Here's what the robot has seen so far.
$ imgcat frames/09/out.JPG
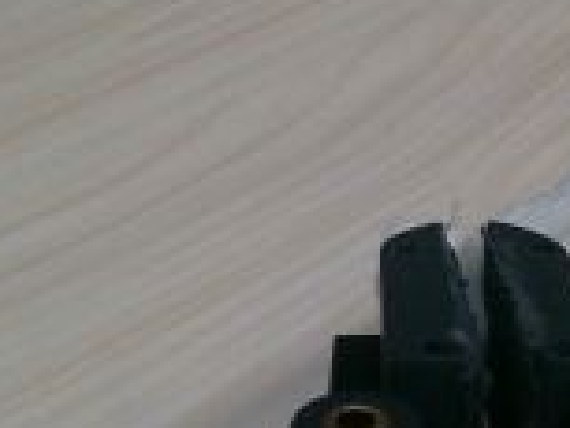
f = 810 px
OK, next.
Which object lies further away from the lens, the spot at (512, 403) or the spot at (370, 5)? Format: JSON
{"answer": "spot at (370, 5)"}
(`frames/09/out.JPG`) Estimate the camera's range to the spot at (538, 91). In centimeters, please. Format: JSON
{"answer_cm": 26.9}
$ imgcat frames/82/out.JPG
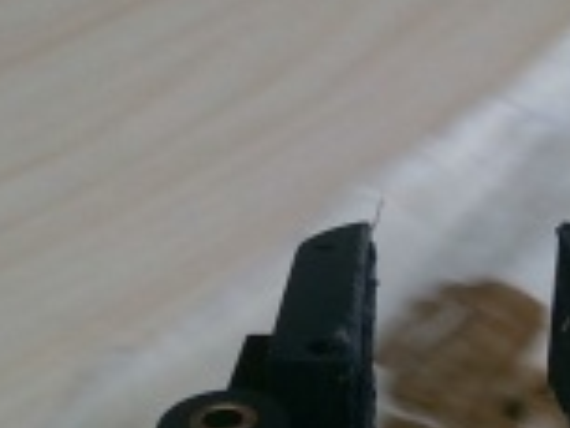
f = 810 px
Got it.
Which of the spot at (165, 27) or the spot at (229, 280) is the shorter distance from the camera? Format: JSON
{"answer": "spot at (229, 280)"}
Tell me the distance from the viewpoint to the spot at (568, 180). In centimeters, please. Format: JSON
{"answer_cm": 20.2}
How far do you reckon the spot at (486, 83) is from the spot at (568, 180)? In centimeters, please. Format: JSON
{"answer_cm": 4.0}
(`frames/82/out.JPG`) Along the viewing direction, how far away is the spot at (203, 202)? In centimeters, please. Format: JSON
{"answer_cm": 20.4}
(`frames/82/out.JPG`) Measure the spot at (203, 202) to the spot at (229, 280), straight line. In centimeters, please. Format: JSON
{"answer_cm": 2.4}
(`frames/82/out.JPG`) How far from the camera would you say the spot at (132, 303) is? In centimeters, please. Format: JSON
{"answer_cm": 18.8}
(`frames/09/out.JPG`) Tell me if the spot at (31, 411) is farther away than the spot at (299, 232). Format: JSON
{"answer": false}
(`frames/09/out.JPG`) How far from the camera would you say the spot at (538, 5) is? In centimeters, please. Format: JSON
{"answer_cm": 30.2}
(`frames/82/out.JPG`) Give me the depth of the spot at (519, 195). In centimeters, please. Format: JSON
{"answer_cm": 20.0}
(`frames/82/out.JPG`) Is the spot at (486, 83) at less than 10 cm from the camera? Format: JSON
{"answer": false}
